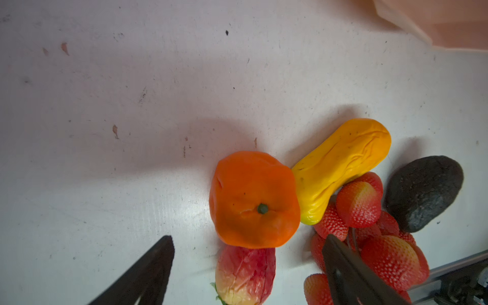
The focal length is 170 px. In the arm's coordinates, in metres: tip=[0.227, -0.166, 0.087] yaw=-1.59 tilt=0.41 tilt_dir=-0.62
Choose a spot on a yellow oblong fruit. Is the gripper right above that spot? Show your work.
Yellow oblong fruit: at (354, 149)
Spot straight below the gripper: (238, 233)
Offset right in the picture ≈ 0.113 m
Offset up in the picture ≈ 0.043 m
Picture right, in the arm's axes = (cos(yaw), sin(yaw)) = (cos(-1.59), sin(-1.59)) = (-0.019, -1.000)
Picture up, in the arm's axes = (-sin(yaw), cos(yaw)) = (1.000, -0.019)
Move = offset right · picture right + offset up · picture up = 0.113 · (-0.019, -1.000) + 0.043 · (1.000, -0.019) = (0.041, -0.114) m
Goal = tip + move = (0.227, -0.166) + (0.041, -0.114) = (0.268, -0.280) m
Length of the move = √(0.041² + (-0.114)²) = 0.121 m
Lined up (within 0.02 m)? 0.121 ≥ 0.02, so no
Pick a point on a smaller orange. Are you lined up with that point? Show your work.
Smaller orange: at (255, 207)
Spot straight below the gripper: (238, 233)
Offset right in the picture ≈ 0.012 m
Offset up in the picture ≈ 0.015 m
Picture right, in the arm's axes = (cos(yaw), sin(yaw)) = (cos(-1.59), sin(-1.59)) = (-0.019, -1.000)
Picture up, in the arm's axes = (-sin(yaw), cos(yaw)) = (1.000, -0.019)
Move = offset right · picture right + offset up · picture up = 0.012 · (-0.019, -1.000) + 0.015 · (1.000, -0.019) = (0.015, -0.012) m
Goal = tip + move = (0.227, -0.166) + (0.015, -0.012) = (0.242, -0.178) m
Length of the move = √(0.015² + (-0.012)²) = 0.019 m
Lined up (within 0.02 m)? 0.019 < 0.02, so yes
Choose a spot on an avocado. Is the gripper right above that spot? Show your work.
Avocado: at (424, 185)
Spot straight below the gripper: (238, 233)
Offset right in the picture ≈ 0.222 m
Offset up in the picture ≈ -0.001 m
Picture right, in the arm's axes = (cos(yaw), sin(yaw)) = (cos(-1.59), sin(-1.59)) = (-0.019, -1.000)
Picture up, in the arm's axes = (-sin(yaw), cos(yaw)) = (1.000, -0.019)
Move = offset right · picture right + offset up · picture up = 0.222 · (-0.019, -1.000) + (-0.001) · (1.000, -0.019) = (-0.005, -0.222) m
Goal = tip + move = (0.227, -0.166) + (-0.005, -0.222) = (0.222, -0.388) m
Length of the move = √((-0.005)² + (-0.222)²) = 0.222 m
Lined up (within 0.02 m)? 0.222 ≥ 0.02, so no
